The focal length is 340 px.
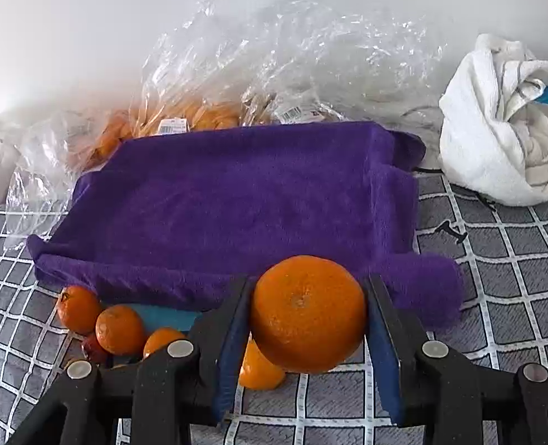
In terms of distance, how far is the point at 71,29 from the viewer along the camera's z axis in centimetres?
45.3

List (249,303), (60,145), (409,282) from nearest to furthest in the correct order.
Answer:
(249,303) < (409,282) < (60,145)

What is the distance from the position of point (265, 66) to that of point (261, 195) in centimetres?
20.1

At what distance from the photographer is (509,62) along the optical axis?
10.14 inches

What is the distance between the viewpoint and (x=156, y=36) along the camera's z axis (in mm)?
458

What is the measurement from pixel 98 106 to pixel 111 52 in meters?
0.11

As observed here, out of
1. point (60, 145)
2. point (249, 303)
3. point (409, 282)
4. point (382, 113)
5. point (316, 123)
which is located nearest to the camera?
point (249, 303)

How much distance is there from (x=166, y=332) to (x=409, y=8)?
19.00 inches

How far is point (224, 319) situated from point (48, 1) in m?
0.65

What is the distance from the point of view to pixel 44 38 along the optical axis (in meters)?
0.46

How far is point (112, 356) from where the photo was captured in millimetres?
243

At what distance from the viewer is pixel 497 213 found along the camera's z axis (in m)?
0.27

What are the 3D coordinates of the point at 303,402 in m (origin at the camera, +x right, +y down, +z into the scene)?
(0.016, 0.116, 0.198)

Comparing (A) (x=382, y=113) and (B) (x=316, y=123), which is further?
(A) (x=382, y=113)

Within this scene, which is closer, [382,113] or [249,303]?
[249,303]

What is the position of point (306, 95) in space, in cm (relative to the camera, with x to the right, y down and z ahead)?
(3.7, -15.1, 38.8)

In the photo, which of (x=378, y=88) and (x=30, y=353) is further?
(x=378, y=88)

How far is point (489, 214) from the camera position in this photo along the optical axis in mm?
265

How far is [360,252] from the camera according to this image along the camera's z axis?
268 millimetres

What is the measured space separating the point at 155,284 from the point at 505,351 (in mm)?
258

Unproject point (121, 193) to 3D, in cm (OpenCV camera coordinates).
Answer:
(-18.5, -3.2, 38.5)

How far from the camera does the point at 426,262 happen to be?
0.662ft

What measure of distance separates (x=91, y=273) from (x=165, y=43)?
0.32 metres
